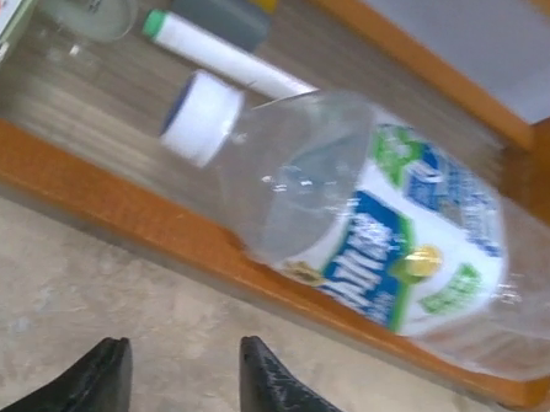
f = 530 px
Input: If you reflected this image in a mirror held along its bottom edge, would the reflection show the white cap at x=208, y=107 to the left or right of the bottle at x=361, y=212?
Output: left
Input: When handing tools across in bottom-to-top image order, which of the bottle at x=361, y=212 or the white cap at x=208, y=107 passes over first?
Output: the bottle
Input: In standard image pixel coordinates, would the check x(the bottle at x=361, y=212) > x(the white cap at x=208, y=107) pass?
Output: yes
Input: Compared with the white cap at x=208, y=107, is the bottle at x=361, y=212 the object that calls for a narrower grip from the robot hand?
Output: no
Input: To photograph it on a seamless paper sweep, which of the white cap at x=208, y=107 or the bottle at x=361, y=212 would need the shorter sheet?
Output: the white cap
